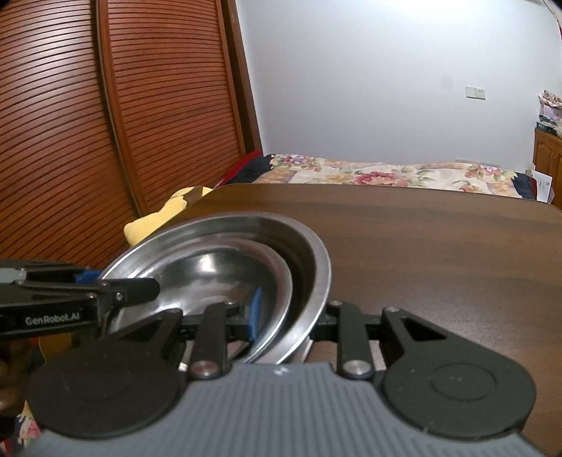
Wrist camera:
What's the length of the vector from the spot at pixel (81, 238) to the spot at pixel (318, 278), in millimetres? About 867 millimetres apart.
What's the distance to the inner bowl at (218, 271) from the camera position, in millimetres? Roughly 195 millimetres.
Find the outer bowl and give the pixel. (316, 260)
